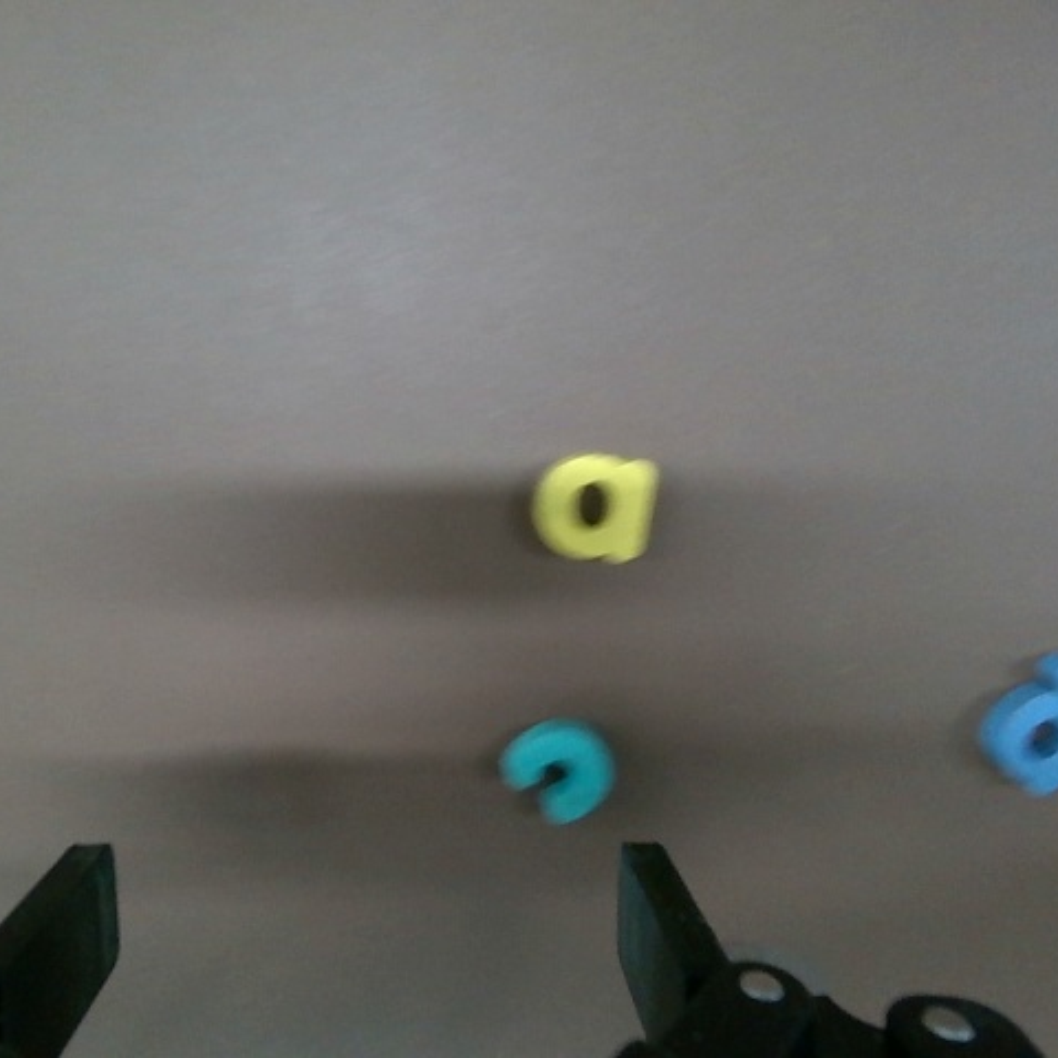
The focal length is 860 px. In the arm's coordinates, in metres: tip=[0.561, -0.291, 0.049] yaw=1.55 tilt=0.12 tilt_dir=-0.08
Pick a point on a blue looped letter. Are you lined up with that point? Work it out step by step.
Blue looped letter: at (1050, 719)
Going straight down, the gripper lands at: (384, 736)
Gap right in the image ≈ 0.169 m
Gap up in the image ≈ 0.003 m
Image right, in the arm's axes = (cos(yaw), sin(yaw)) = (cos(1.55), sin(1.55)) = (0.021, 1.000)
Image up, in the arm's axes = (-sin(yaw), cos(yaw)) = (-1.000, 0.021)
Move = gap right × image right + gap up × image up = 0.169 × (0.021, 1.000) + 0.003 × (-1.000, 0.021) = (0.001, 0.169) m
Goal = tip + move = (0.561, -0.291) + (0.001, 0.169) = (0.562, -0.122) m
Length of the move = √(0.001² + 0.169²) = 0.169 m
Lined up (within 0.02 m)? 0.169 ≥ 0.02, so no
